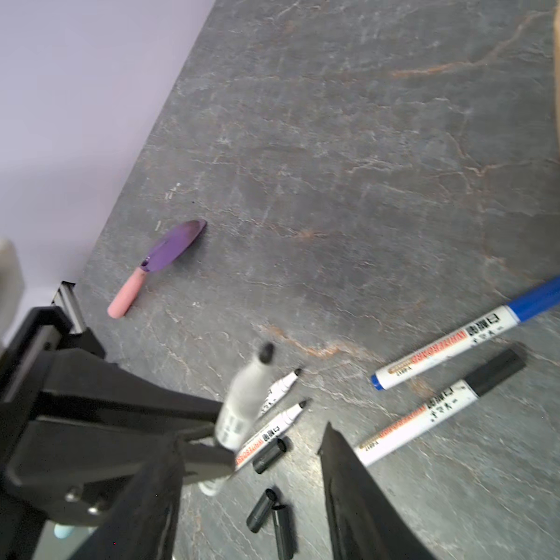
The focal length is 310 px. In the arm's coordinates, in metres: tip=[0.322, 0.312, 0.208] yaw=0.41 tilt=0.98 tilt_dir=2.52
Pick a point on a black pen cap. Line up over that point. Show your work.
Black pen cap: at (260, 512)
Where the gripper would land: (401, 407)
Offset right in the image ≈ -0.128 m
Offset up in the image ≈ -0.085 m
Image right, in the arm's axes = (cos(yaw), sin(yaw)) = (cos(0.41), sin(0.41)) = (0.917, 0.399)
Image up, in the arm's axes = (-sin(yaw), cos(yaw)) = (-0.399, 0.917)
Move = offset right × image right + offset up × image up = -0.128 × (0.917, 0.399) + (-0.085) × (-0.399, 0.917) = (-0.083, -0.129) m
Target = tip + move = (0.322, 0.312) + (-0.083, -0.129) = (0.239, 0.183) m
Length of the move = √((-0.083)² + (-0.129)²) = 0.153 m
Lined up before the move (within 0.02 m)? 0.153 ≥ 0.02, so no
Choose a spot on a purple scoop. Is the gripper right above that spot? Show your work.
Purple scoop: at (182, 234)
Where the gripper would land: (401, 407)
Offset right in the image ≈ -0.247 m
Offset up in the image ≈ 0.199 m
Image right, in the arm's axes = (cos(yaw), sin(yaw)) = (cos(0.41), sin(0.41)) = (0.917, 0.399)
Image up, in the arm's axes = (-sin(yaw), cos(yaw)) = (-0.399, 0.917)
Move = offset right × image right + offset up × image up = -0.247 × (0.917, 0.399) + 0.199 × (-0.399, 0.917) = (-0.306, 0.084) m
Target = tip + move = (0.322, 0.312) + (-0.306, 0.084) = (0.016, 0.396) m
Length of the move = √((-0.306)² + 0.084²) = 0.317 m
Lined up (within 0.02 m)? 0.317 ≥ 0.02, so no
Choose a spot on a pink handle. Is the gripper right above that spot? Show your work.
Pink handle: at (117, 310)
Where the gripper would land: (401, 407)
Offset right in the image ≈ -0.388 m
Offset up in the image ≈ 0.118 m
Image right, in the arm's axes = (cos(yaw), sin(yaw)) = (cos(0.41), sin(0.41)) = (0.917, 0.399)
Image up, in the arm's axes = (-sin(yaw), cos(yaw)) = (-0.399, 0.917)
Move = offset right × image right + offset up × image up = -0.388 × (0.917, 0.399) + 0.118 × (-0.399, 0.917) = (-0.403, -0.047) m
Target = tip + move = (0.322, 0.312) + (-0.403, -0.047) = (-0.081, 0.265) m
Length of the move = √((-0.403)² + (-0.047)²) = 0.406 m
Lined up (within 0.02 m)? 0.406 ≥ 0.02, so no
